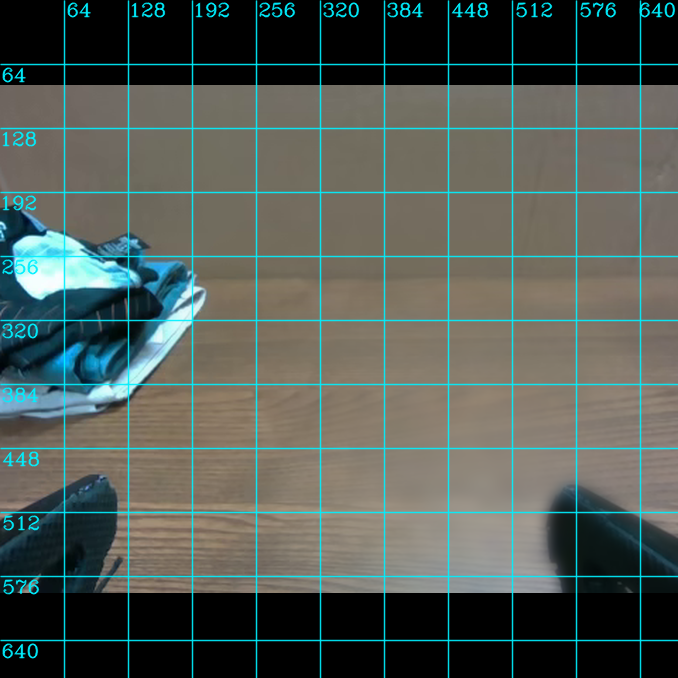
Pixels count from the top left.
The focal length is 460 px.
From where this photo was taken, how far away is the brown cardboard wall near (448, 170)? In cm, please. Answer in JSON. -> {"estimate_cm": 54}
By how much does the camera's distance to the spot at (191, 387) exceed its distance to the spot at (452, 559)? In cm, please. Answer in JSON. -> {"estimate_cm": 15}
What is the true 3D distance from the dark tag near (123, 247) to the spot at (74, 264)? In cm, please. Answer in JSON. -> {"estimate_cm": 6}
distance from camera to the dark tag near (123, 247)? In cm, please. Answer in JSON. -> {"estimate_cm": 44}
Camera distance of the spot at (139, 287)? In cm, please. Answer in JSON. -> {"estimate_cm": 39}
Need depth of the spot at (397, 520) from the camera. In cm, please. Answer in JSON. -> {"estimate_cm": 29}
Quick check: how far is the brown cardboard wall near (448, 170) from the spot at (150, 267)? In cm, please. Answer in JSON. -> {"estimate_cm": 36}
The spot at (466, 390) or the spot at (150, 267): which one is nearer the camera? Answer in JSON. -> {"estimate": "spot at (466, 390)"}
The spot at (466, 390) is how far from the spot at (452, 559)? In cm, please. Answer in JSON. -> {"estimate_cm": 17}
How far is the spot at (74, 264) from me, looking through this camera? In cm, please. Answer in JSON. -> {"estimate_cm": 39}
